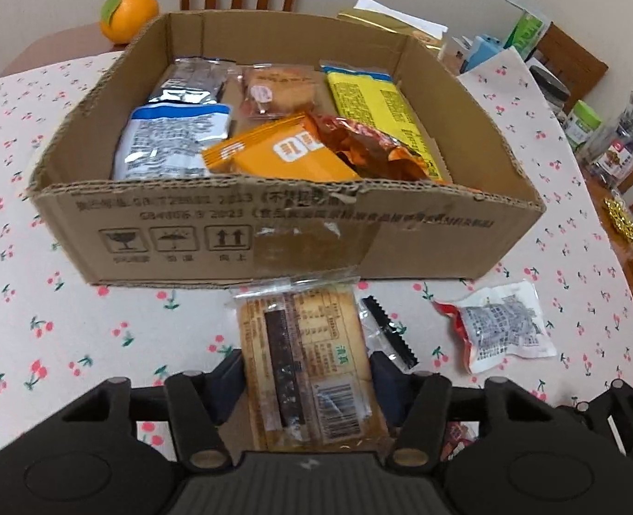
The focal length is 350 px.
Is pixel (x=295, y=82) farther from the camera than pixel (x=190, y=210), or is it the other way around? Pixel (x=295, y=82).
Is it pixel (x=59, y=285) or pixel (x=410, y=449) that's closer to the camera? Pixel (x=410, y=449) is nearer the lens.
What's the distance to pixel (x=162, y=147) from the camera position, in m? Pixel (x=162, y=147) sits about 0.194 meters away.
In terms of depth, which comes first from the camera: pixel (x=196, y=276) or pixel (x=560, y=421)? That's pixel (x=560, y=421).
